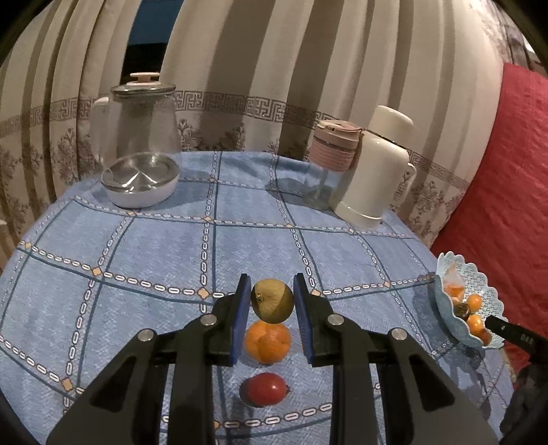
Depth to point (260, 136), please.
~0.437 m
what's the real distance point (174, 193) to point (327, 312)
~0.339 m
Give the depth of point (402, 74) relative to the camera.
~0.440 m
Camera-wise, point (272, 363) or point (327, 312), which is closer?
point (327, 312)
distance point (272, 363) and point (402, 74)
~0.781 m
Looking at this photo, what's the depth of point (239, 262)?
~0.247 m
